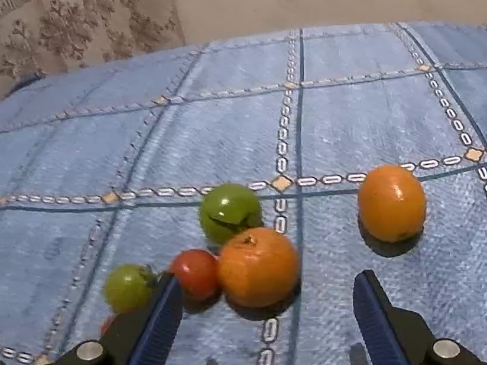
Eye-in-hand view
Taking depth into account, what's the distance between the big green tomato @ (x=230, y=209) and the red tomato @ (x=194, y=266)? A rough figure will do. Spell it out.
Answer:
Thirty-five millimetres
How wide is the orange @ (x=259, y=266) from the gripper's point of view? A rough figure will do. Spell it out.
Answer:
Thirty-seven millimetres
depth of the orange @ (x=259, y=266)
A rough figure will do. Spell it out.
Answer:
One hundred fifty-six millimetres
